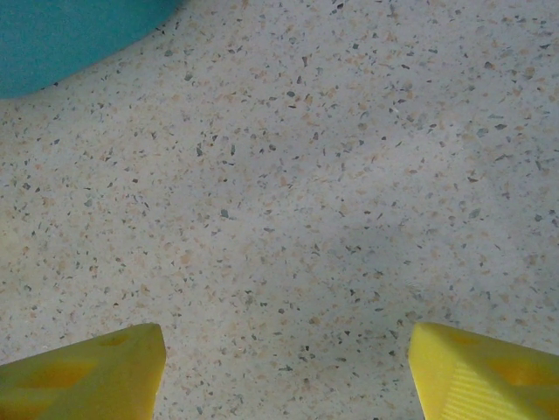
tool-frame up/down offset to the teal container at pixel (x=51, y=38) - up: 7 cm
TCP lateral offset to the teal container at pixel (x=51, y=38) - left: 10 cm
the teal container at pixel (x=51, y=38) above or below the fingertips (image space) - above
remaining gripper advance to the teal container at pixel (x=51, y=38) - 9 cm
